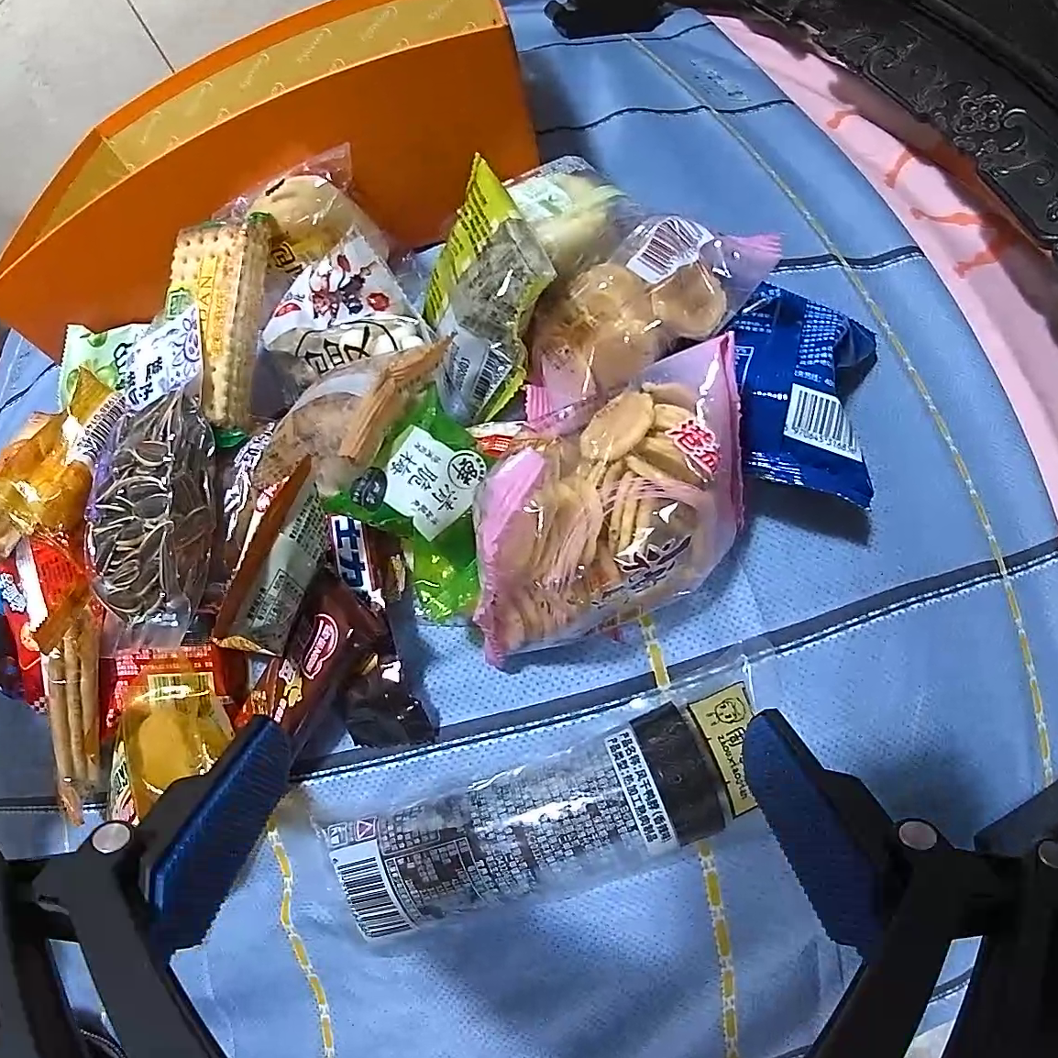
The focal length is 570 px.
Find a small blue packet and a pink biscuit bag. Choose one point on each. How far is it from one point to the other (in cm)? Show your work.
Small blue packet: pixel (793, 345), depth ≈ 16.5 cm
Pink biscuit bag: pixel (610, 510), depth ≈ 14.6 cm
Offset in the image plane ≈ 9.0 cm
Depth offset = 16.5 - 14.6 = 1.9 cm
Straight-line distance = sqrt(offset in the image plane^2 + depth offset^2) = sqrt(9.0^2 + 1.9^2) = 9.2 cm
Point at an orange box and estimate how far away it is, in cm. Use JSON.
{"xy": [289, 100], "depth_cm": 16.0}
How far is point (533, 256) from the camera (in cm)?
17.0
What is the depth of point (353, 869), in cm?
15.7
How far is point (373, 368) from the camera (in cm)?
17.1
